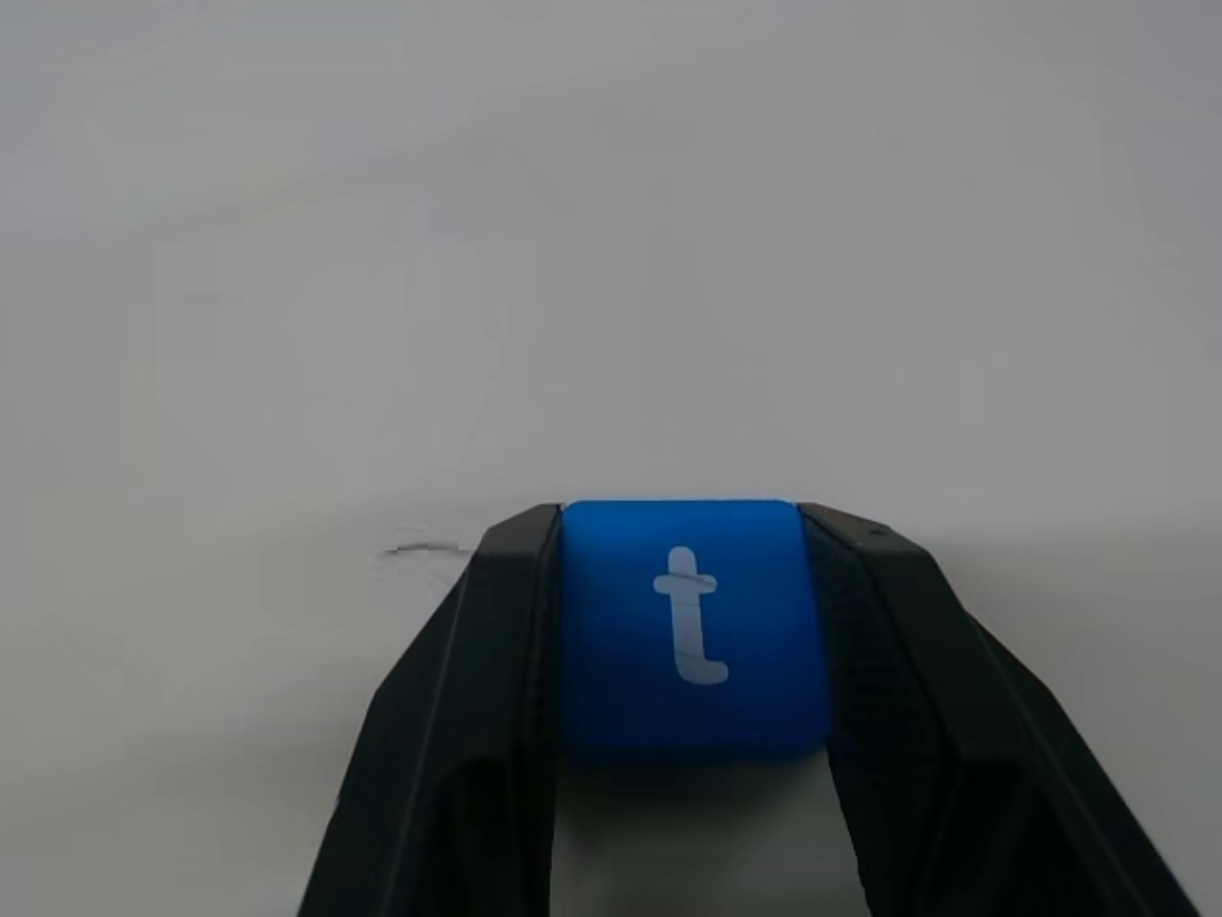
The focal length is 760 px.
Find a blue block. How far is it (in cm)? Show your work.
Location: (690, 616)
Endpoints: (695, 503), (695, 759)
Apparent size = 759 − 503 = 256 px
Physical size ≈ 3.0 cm
Distance = focal length × physical size / apparent size = 760 × 3.0 / 256 = 8.9 cm
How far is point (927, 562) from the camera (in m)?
0.075
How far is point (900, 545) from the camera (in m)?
0.079
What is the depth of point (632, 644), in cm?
8.6
